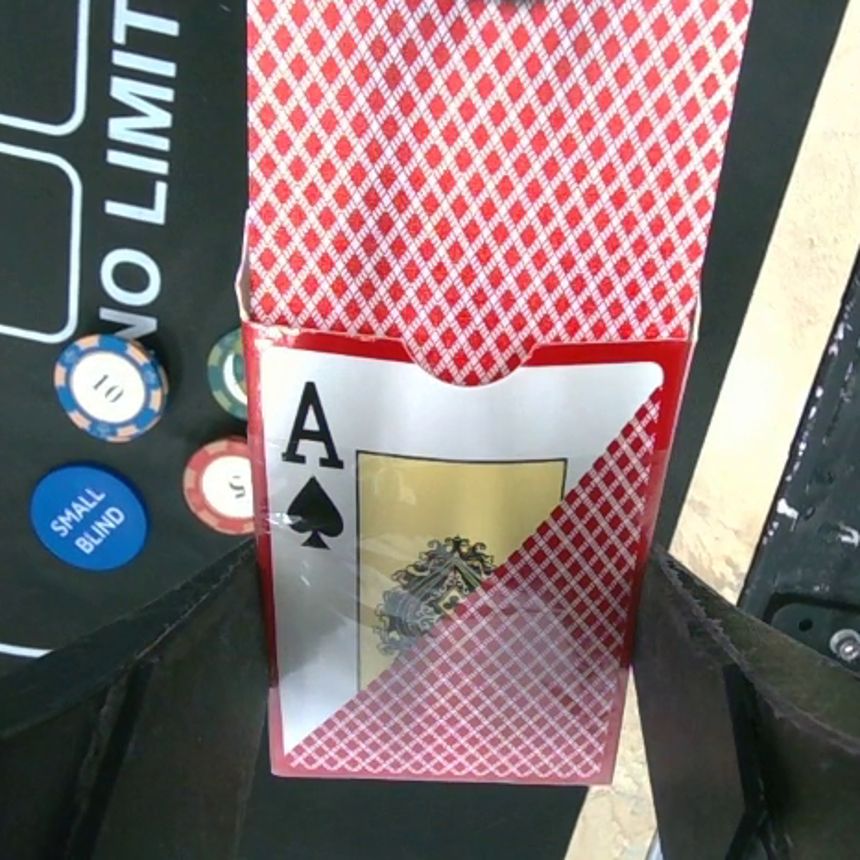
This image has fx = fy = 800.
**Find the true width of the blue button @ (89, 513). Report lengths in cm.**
4.9 centimeters

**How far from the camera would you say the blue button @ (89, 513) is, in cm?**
33.1 centimeters

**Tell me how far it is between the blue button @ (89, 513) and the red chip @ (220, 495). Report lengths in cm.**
6.4 centimeters

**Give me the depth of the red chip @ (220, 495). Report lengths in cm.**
31.4 centimeters

